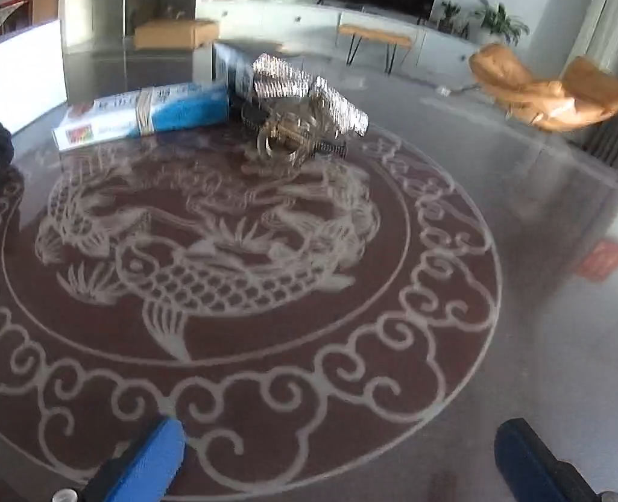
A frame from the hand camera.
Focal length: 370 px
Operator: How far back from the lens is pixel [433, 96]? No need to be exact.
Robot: Relative to the camera, pixel [433, 96] sits at a depth of 16 inches.
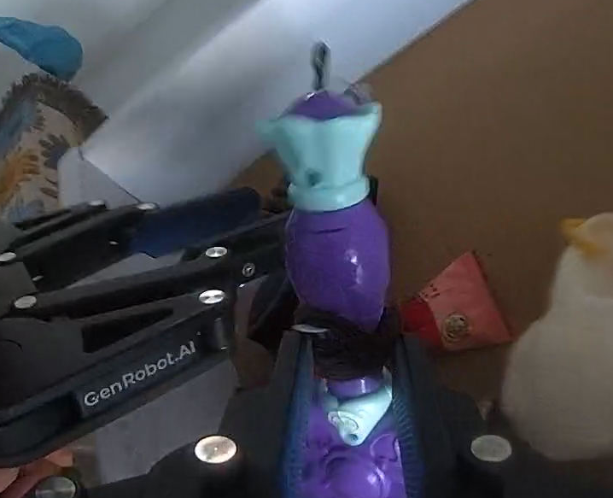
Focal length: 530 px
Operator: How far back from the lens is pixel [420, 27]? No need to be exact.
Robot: Relative to the camera, pixel [420, 27] sits at a depth of 12 inches.
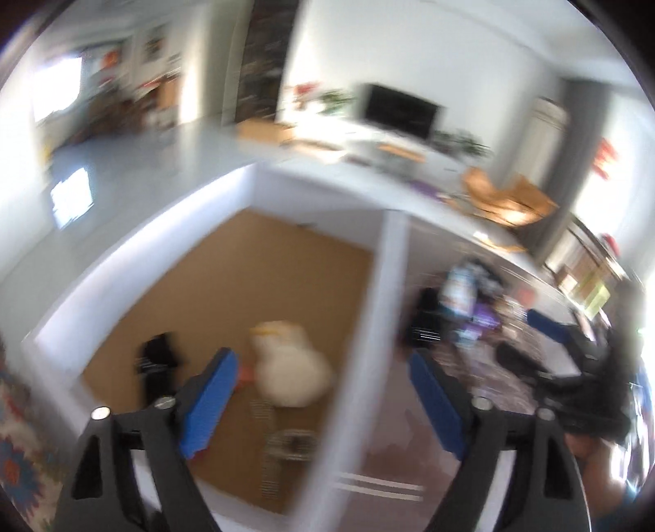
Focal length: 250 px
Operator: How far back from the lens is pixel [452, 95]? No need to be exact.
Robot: Relative to the camera, pixel [452, 95] sits at a depth of 74 inches.
